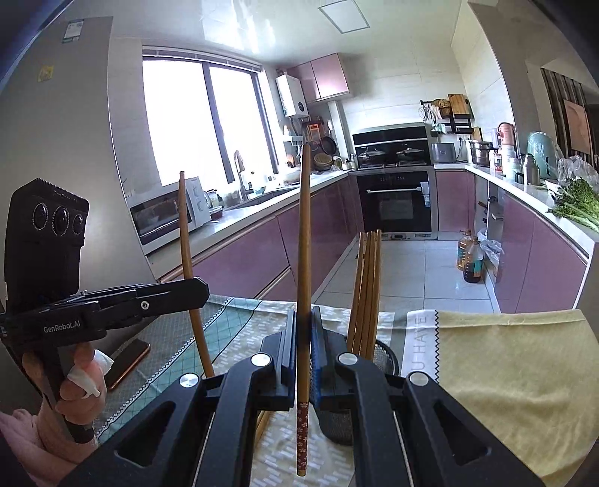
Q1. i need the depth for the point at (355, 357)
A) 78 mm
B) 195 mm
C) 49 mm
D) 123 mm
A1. A) 78 mm

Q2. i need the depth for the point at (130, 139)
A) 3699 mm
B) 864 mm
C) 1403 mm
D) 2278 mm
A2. B) 864 mm

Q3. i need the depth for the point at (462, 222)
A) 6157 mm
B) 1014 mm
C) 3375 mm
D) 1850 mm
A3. D) 1850 mm

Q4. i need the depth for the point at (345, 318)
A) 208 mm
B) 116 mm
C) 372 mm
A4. C) 372 mm

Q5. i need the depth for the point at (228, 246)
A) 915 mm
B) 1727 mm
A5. A) 915 mm

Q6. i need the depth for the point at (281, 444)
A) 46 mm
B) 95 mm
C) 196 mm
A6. C) 196 mm

